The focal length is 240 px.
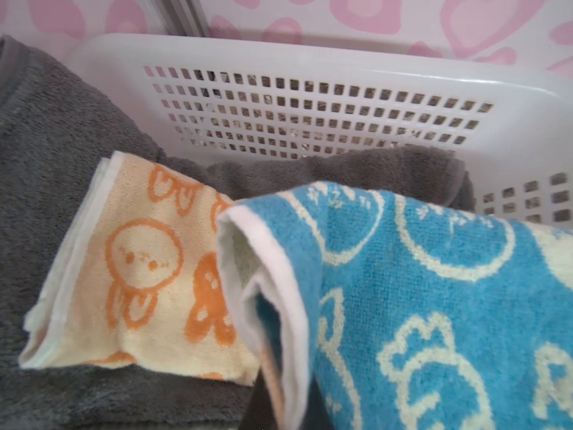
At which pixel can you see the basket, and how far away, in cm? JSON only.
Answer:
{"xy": [321, 52], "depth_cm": 15.7}

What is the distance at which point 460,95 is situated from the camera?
156mm

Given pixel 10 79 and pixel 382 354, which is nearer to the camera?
pixel 382 354

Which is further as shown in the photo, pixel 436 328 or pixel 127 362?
pixel 127 362

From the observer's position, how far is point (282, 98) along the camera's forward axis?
191mm

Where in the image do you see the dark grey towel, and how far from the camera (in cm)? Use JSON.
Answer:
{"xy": [23, 223], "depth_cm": 12.4}

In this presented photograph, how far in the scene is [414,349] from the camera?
0.091 m

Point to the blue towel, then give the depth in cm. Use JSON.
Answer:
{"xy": [433, 297], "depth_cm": 9.6}

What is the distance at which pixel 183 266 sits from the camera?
0.550 ft

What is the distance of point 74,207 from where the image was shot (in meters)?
0.143

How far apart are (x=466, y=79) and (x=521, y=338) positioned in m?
0.135

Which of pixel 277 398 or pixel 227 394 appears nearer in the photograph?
pixel 277 398

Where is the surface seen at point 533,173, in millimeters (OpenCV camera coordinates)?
(155, -24, 152)

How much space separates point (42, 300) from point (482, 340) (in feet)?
0.676

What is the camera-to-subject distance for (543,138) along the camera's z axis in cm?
14.8

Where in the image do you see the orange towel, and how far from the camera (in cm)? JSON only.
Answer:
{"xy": [143, 278], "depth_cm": 15.4}

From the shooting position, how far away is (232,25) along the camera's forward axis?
0.275 metres

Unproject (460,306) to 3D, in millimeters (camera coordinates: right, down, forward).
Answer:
(69, 34, 97)

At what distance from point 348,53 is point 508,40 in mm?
190

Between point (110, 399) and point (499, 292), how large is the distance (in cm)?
21.2

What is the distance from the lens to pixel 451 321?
0.095 m
